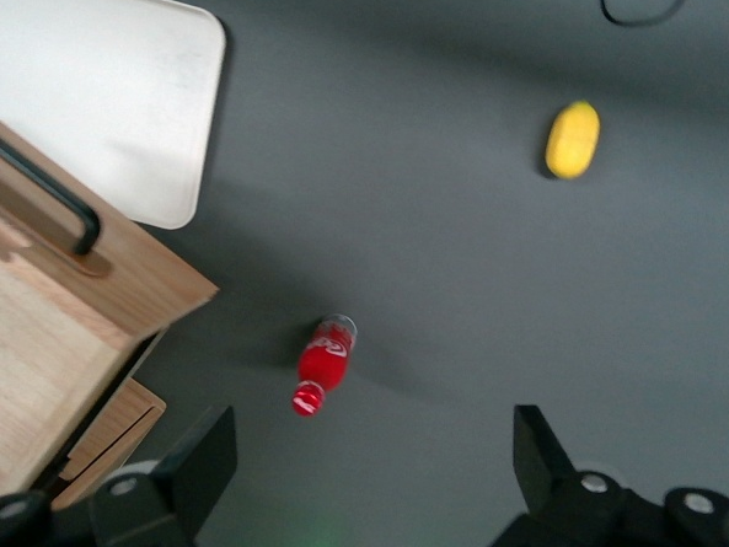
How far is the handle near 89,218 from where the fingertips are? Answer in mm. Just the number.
293
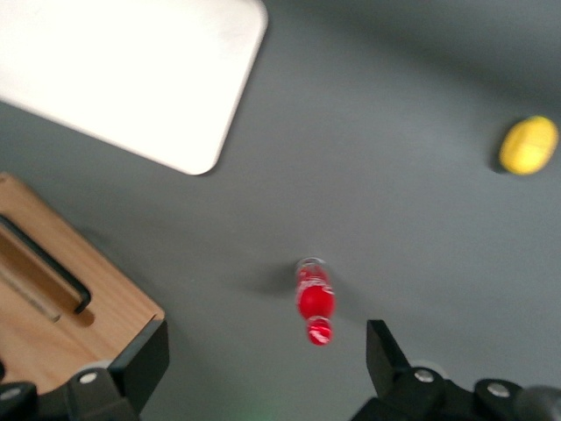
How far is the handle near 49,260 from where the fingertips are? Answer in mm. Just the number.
416
